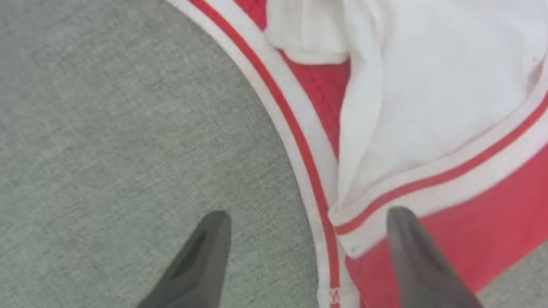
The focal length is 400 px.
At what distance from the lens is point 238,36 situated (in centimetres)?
15.1

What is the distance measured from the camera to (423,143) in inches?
5.25

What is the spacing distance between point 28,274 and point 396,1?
0.17m

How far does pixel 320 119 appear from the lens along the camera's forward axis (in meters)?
0.14

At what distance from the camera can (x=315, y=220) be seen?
150 mm

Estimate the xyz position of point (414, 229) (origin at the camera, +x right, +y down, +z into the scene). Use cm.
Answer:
(3.3, 1.7, 8.7)

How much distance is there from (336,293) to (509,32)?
113 mm

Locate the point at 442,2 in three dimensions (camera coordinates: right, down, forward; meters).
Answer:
(0.055, -0.050, 0.128)

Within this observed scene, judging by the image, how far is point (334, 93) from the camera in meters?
0.14

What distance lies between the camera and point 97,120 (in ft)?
0.53

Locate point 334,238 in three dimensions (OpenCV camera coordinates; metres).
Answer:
(0.023, 0.032, 0.146)

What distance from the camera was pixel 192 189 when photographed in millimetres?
155

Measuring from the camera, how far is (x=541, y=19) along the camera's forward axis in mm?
132

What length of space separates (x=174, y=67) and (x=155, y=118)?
2.0 centimetres

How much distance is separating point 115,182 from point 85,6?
67 mm

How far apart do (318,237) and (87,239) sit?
3.52 inches

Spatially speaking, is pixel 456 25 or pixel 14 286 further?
pixel 14 286

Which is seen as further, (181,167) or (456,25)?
(181,167)

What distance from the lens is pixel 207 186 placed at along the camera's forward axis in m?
0.15

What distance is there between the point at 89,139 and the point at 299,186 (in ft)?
0.27

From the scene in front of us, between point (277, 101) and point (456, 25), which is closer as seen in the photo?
point (456, 25)
